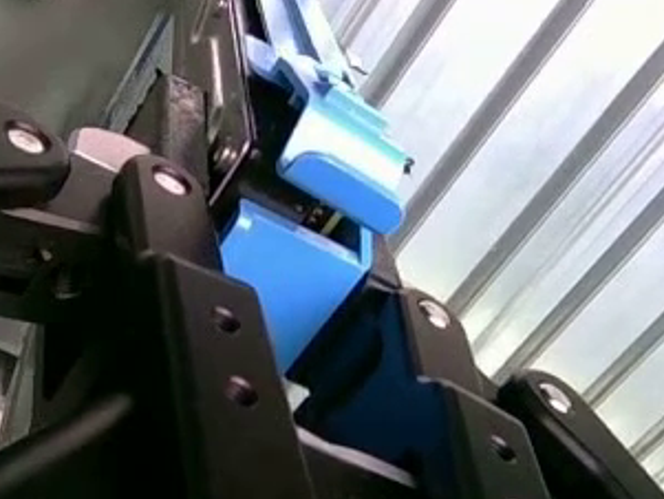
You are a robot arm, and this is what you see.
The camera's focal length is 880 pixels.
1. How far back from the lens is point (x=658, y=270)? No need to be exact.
14 inches
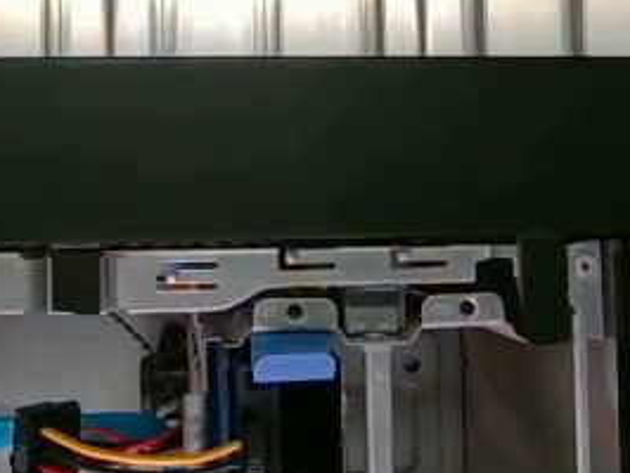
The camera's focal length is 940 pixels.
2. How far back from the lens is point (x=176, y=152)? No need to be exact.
7 inches
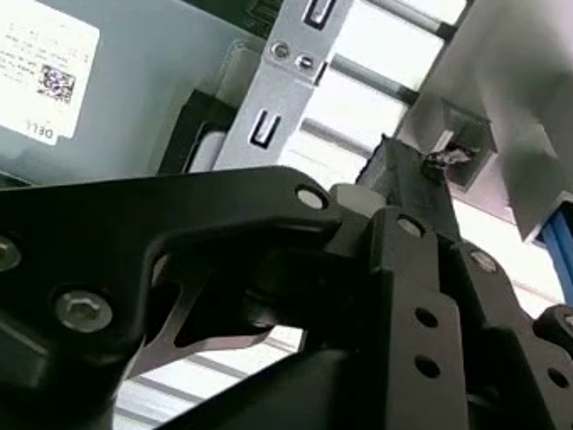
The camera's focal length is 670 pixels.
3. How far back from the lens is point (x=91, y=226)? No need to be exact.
3 inches
